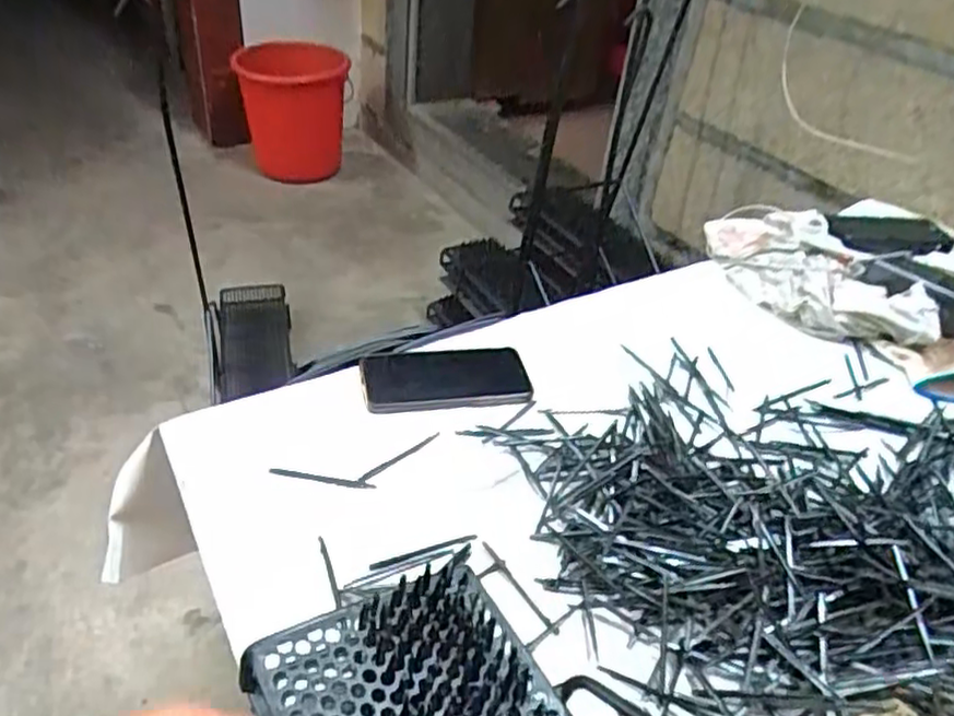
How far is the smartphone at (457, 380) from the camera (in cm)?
72.4
